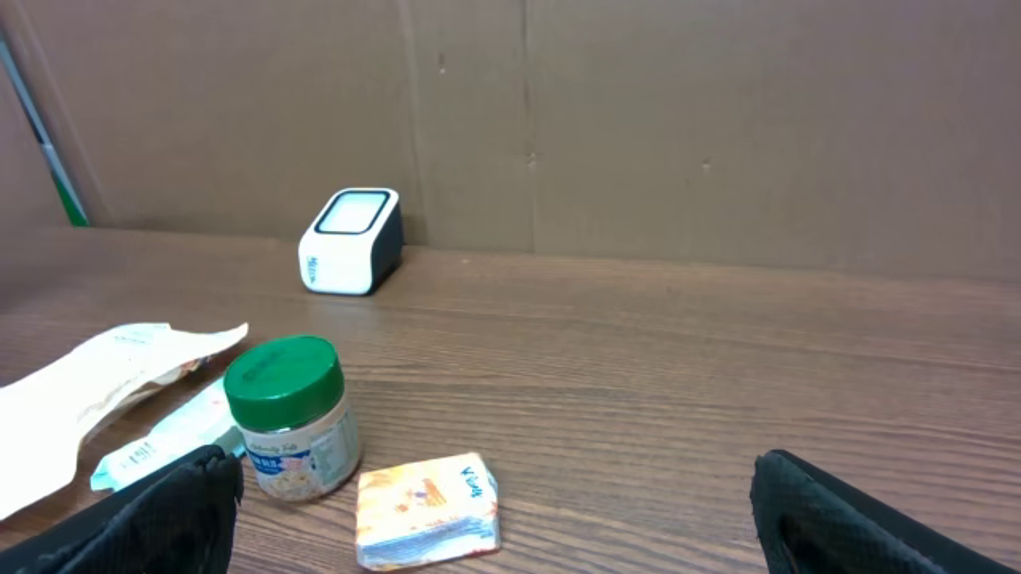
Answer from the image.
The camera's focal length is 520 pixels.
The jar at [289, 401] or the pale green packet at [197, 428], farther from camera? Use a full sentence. Of the jar at [289, 401] and the pale green packet at [197, 428], the one farther from the camera is the pale green packet.
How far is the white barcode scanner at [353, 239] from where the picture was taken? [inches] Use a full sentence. Seen from the camera, the white barcode scanner at [353, 239] lies at a depth of 22.0 inches.
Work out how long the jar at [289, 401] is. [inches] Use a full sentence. In real life, the jar at [289, 401] is about 3.9 inches long.
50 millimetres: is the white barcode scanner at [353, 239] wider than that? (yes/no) Yes
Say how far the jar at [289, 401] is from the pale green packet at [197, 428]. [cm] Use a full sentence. The segment joining the jar at [289, 401] and the pale green packet at [197, 428] has a length of 11.9 centimetres.
